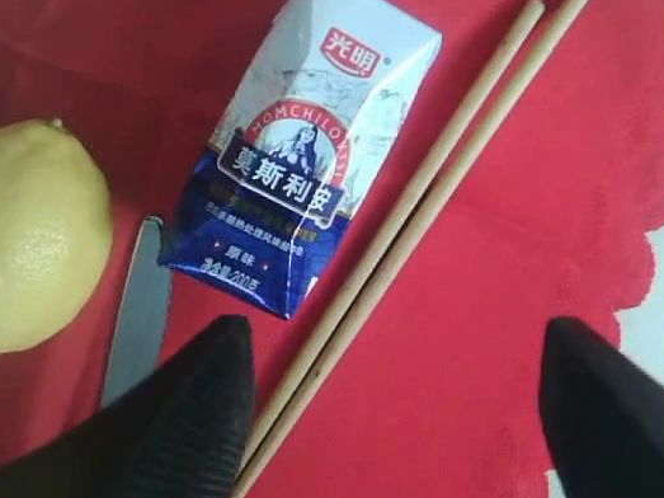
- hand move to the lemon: 101 millimeters left, 2 millimeters up, 70 millimeters forward
